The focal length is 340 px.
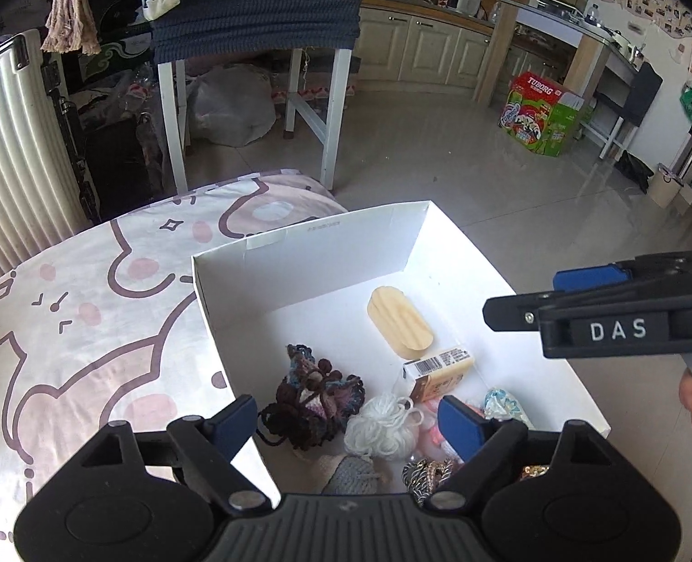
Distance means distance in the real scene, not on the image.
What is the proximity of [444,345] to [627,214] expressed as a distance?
5.292 ft

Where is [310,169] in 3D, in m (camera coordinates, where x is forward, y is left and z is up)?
(0.934, 0.099, 0.321)

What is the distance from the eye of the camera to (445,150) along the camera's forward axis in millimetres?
1141

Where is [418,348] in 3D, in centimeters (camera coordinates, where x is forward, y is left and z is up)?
(34.9, -7.7, -7.0)

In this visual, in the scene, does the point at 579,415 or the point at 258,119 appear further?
the point at 258,119

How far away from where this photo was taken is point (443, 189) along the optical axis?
954mm

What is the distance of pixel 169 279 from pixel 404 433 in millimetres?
328

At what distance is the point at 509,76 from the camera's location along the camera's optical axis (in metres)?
1.71

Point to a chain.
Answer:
(428, 472)

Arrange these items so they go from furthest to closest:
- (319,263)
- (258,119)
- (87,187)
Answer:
(258,119), (87,187), (319,263)

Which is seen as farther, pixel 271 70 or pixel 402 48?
pixel 402 48

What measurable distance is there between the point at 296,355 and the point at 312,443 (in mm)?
76

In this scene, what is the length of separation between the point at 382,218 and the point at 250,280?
0.15 metres

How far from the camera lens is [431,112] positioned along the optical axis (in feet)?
4.60

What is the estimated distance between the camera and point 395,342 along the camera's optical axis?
1.179 feet

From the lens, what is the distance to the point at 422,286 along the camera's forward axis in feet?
1.39

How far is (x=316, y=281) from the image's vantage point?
0.38 meters

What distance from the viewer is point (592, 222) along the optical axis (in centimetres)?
105.6

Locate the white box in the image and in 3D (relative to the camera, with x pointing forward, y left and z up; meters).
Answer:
[303, 263], at (0.343, 0.043, 0.018)
